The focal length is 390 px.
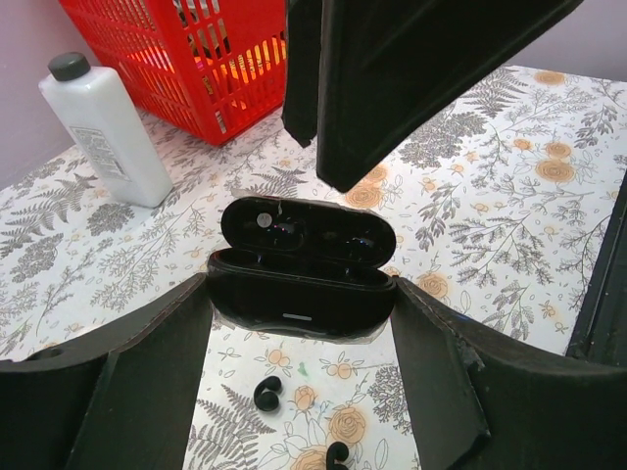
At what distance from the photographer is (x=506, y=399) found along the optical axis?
0.210ft

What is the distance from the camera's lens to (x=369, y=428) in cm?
28.5

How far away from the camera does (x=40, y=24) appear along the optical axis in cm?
53.7

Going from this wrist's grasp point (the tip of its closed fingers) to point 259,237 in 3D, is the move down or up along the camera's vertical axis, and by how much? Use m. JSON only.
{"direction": "up", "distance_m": 0.018}

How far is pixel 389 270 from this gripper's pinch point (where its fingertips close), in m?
0.241

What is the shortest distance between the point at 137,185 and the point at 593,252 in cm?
48.8

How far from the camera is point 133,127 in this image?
0.419 m

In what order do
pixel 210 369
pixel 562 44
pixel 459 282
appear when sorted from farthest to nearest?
pixel 562 44 > pixel 459 282 > pixel 210 369

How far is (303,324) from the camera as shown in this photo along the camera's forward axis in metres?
0.131

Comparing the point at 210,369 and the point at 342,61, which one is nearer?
the point at 342,61

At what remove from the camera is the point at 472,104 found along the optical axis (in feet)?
1.780

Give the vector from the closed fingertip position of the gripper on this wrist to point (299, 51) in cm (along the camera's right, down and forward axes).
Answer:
(-0.1, -9.7, 1.3)

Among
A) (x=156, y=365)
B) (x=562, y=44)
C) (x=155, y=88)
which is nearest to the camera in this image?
(x=156, y=365)

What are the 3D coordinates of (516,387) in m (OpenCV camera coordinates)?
(0.034, 0.024, 0.061)

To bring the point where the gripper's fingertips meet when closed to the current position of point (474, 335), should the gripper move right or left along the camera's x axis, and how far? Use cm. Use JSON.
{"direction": "right", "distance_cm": 4.1}

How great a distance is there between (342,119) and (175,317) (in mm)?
72

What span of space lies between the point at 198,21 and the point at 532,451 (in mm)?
481

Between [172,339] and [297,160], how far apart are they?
1.401ft

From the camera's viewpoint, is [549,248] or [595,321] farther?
[549,248]

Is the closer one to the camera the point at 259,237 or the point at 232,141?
the point at 259,237

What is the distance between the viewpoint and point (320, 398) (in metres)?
0.304

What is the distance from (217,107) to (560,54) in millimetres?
532

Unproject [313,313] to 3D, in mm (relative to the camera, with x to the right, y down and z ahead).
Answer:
(2, 25, 130)

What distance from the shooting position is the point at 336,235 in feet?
0.460

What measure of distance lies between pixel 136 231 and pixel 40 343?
15.2 cm

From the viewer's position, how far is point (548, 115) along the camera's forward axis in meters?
0.504

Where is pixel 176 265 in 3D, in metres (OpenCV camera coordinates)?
(-0.139, 0.030, 0.415)
